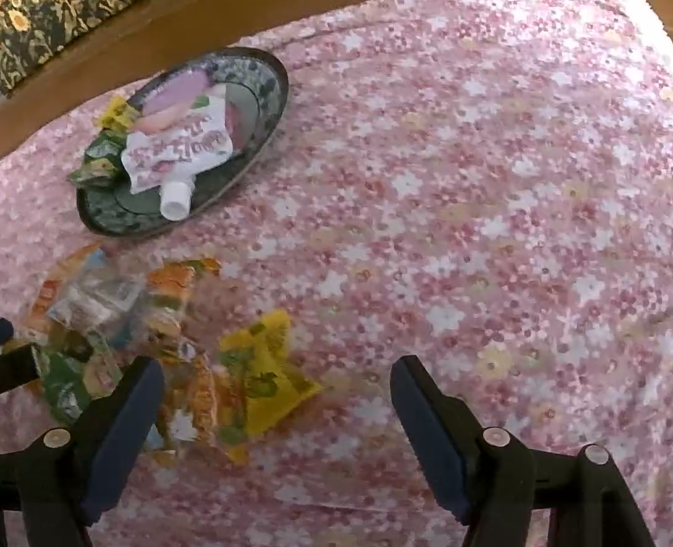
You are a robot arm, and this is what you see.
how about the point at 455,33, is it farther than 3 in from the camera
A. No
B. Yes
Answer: B. Yes
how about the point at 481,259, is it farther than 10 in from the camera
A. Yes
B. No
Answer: B. No
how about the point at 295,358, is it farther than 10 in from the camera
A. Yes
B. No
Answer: B. No
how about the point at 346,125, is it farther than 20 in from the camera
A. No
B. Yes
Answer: A. No
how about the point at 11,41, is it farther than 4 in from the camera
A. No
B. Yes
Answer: B. Yes
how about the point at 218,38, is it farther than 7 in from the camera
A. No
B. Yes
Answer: B. Yes
